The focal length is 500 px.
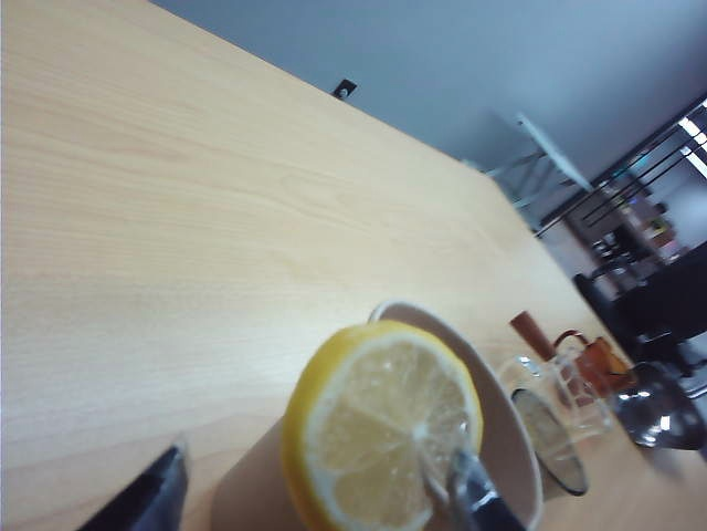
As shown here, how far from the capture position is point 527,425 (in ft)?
0.902

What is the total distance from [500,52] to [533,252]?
82.05 inches

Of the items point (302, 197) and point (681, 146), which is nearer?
point (302, 197)

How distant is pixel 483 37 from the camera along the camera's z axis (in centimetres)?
243.8

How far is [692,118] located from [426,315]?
5.527 meters

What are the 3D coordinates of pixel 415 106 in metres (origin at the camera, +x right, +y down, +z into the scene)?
(0.276, -0.835, 2.620)

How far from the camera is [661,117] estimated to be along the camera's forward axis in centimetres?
420.2

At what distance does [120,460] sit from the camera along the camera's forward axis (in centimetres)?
16.8

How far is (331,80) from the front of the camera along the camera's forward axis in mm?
2207

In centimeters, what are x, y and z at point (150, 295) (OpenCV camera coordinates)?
(-9.3, 1.3, 22.1)

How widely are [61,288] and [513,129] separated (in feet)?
10.980

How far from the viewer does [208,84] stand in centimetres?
39.1

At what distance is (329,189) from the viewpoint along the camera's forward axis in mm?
428

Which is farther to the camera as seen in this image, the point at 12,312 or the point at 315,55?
the point at 315,55

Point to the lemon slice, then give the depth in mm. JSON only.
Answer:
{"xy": [381, 433], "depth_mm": 111}

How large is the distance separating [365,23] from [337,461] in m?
2.195

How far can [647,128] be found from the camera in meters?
4.240

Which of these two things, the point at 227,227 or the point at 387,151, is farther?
the point at 387,151
